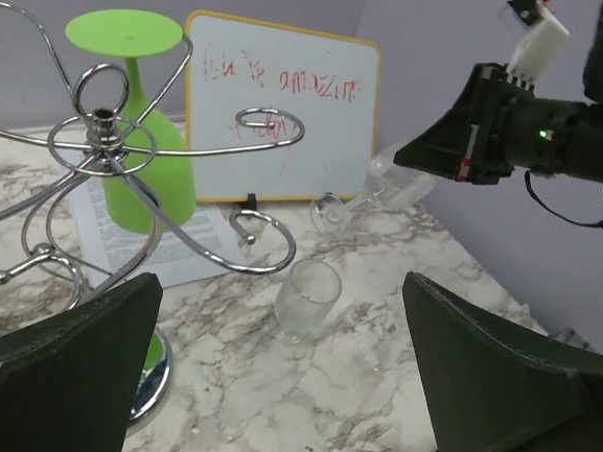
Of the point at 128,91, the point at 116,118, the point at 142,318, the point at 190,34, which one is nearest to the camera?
the point at 142,318

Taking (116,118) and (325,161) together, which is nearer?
(116,118)

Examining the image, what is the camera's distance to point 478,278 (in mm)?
784

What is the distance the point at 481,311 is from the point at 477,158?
10.52 inches

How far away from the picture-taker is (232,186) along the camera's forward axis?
660mm

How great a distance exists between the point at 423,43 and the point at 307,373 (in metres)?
0.69

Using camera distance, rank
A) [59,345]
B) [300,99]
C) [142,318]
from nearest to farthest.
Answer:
[59,345] < [142,318] < [300,99]

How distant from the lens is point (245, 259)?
622 mm

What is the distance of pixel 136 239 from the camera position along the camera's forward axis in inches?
22.65

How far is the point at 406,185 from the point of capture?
0.43 m

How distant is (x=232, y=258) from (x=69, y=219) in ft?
0.76

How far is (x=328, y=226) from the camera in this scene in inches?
29.03

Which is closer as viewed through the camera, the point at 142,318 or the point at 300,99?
the point at 142,318

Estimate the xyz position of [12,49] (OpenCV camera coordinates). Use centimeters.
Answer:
(-40.2, -24.5, 56.3)

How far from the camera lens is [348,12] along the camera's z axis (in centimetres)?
89.4

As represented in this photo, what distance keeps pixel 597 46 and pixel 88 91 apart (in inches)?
27.14

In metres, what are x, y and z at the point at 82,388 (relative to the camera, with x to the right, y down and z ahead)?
(-0.052, 0.038, 0.095)

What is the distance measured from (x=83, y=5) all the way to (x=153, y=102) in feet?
1.45

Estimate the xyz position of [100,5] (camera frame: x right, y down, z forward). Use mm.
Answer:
(-291, -319, 589)

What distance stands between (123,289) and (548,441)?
112 mm

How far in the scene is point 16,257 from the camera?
0.50 metres

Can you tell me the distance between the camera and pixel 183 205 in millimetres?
372

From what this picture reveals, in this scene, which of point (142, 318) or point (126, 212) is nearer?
point (142, 318)
